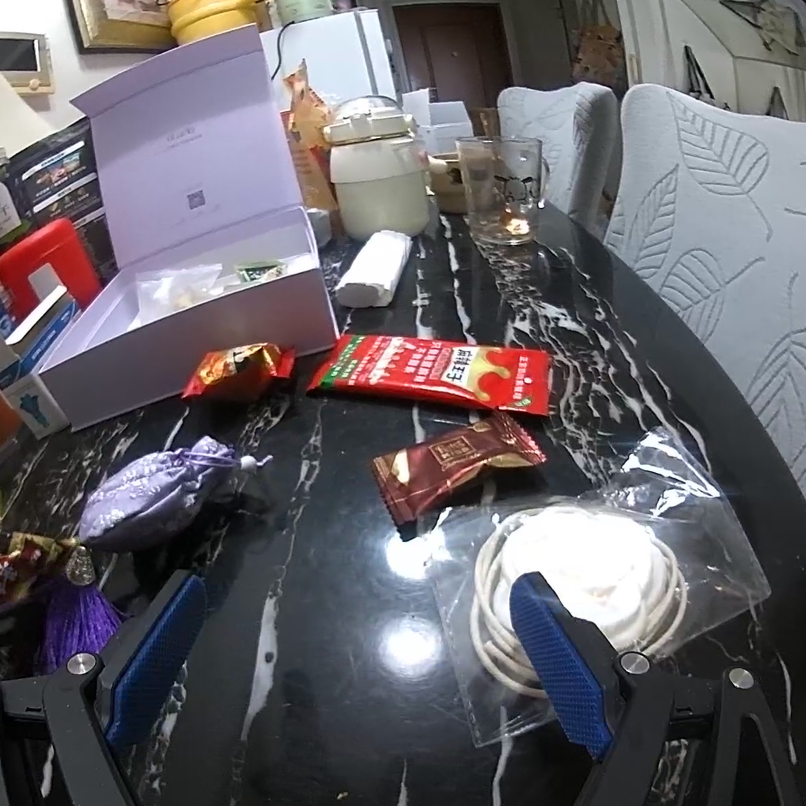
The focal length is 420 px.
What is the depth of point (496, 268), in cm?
32.8
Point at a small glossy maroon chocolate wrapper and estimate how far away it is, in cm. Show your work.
Position in the image: (414, 478)
Endpoints: (381, 494), (525, 431)
Apparent size = √((525 - 381)² + (494 - 431)²) = 157 px
Real size ≈ 7.1 cm
Distance from the camera = focal length · real size / apparent size = 420 · 7.1 / 157 = 19.0 cm
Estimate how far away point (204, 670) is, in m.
0.14
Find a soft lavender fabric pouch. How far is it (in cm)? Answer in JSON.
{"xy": [156, 496], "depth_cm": 15.7}
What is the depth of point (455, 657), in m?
0.13
